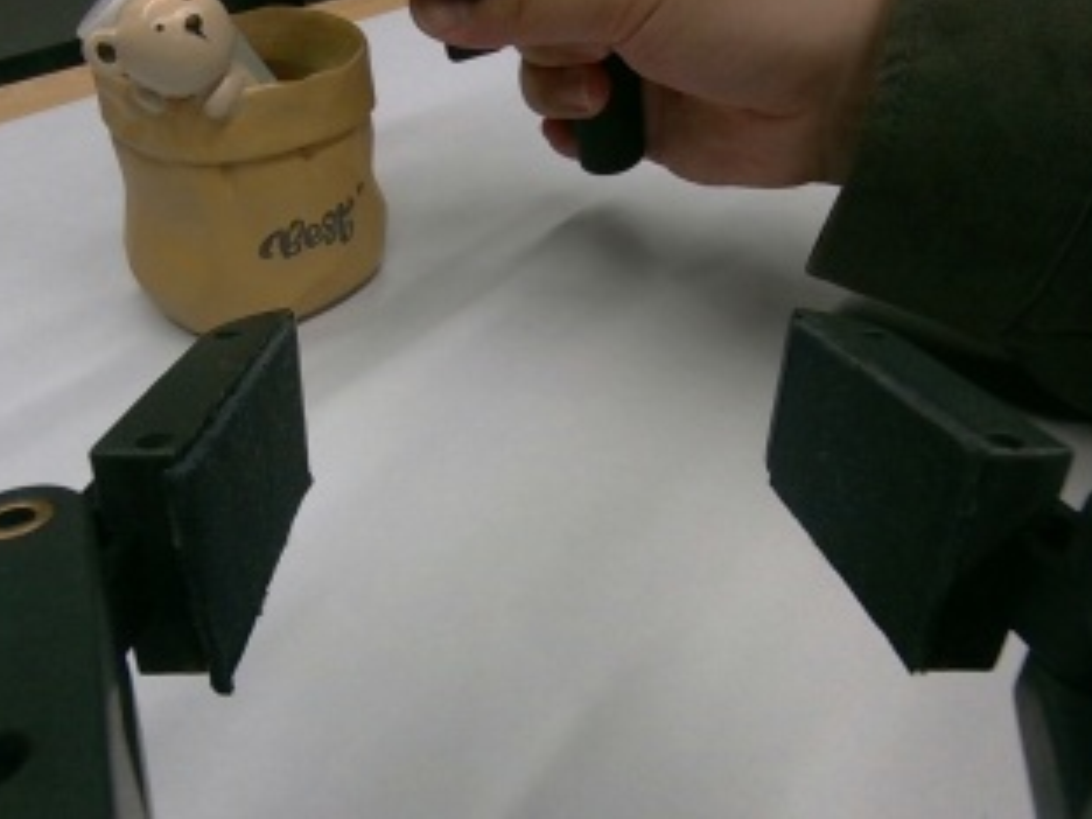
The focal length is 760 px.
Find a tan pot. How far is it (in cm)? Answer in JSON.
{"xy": [257, 215], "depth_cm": 21.8}
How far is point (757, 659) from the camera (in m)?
0.17
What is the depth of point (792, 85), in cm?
20.5
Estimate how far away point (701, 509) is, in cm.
20.1
